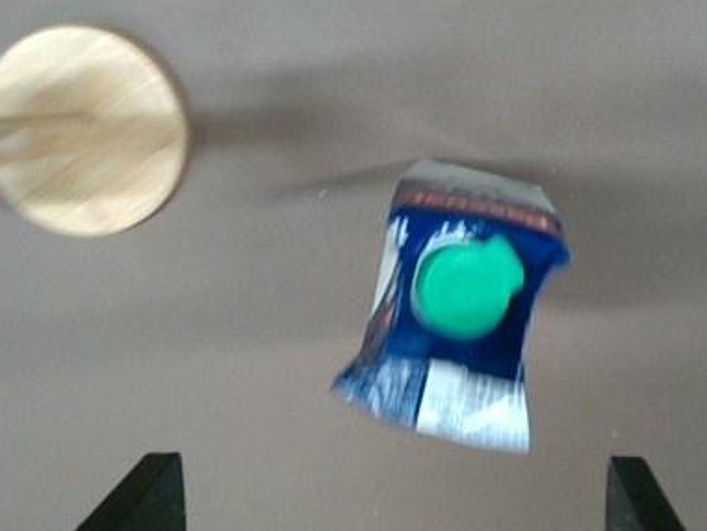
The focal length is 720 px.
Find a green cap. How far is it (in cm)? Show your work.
Pixel: (468, 279)
Edge pixels: (417, 301), (524, 278)
Size in the image = sqrt((524 - 417)^2 + (301 - 278)^2) = 109 px
Real size: about 3.6 cm
Depth = focal length * real size / size in the image = 720 * 3.6 / 109 = 23.8 cm
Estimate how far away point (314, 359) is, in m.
0.457
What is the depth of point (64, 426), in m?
0.472
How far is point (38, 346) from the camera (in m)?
0.462
